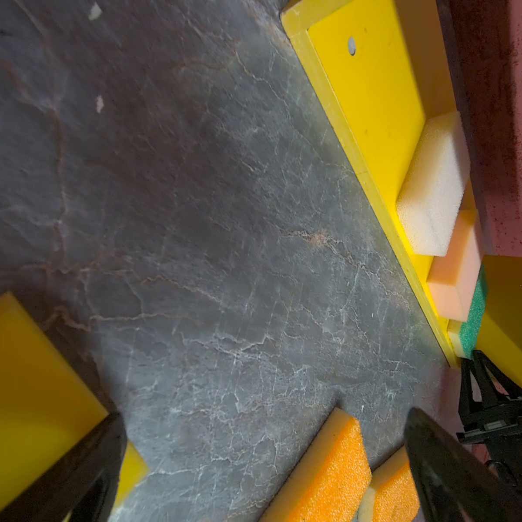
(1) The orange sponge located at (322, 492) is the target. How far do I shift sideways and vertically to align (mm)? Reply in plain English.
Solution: 39 mm to the right and 129 mm down, then it's aligned.
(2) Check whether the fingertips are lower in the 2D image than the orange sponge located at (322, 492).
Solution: No.
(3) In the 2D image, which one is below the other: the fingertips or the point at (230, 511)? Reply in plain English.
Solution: In the 2D image, the point at (230, 511) is below the fingertips.
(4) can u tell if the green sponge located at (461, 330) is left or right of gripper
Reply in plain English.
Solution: right
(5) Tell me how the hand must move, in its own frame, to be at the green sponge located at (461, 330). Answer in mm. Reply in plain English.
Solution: In the end effector's own frame, reaching the green sponge located at (461, 330) takes a move of 259 mm to the right, 162 mm down and 239 mm forward.
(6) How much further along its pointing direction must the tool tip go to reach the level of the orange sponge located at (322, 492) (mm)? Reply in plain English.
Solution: I'd say 48 mm.
